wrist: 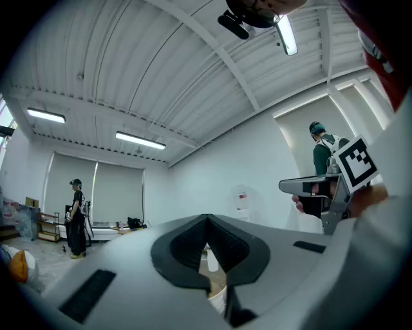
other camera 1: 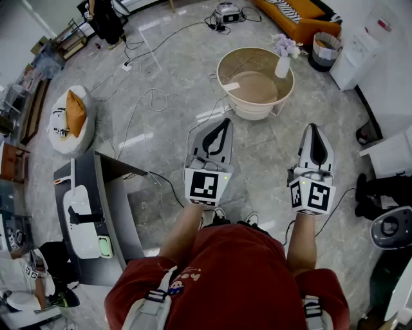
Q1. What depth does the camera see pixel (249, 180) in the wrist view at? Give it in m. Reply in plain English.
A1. Approximately 1.85 m.

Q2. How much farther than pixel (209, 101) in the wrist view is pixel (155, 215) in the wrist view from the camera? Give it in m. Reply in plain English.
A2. by 1.37 m

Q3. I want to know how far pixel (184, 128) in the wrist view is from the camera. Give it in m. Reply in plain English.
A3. The camera is 2.26 m from pixel (184, 128) in the wrist view.

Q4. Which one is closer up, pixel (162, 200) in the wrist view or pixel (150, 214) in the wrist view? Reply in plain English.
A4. Pretty sure it's pixel (150, 214) in the wrist view.

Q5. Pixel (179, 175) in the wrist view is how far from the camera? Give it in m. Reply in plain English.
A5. It's 3.45 m away.

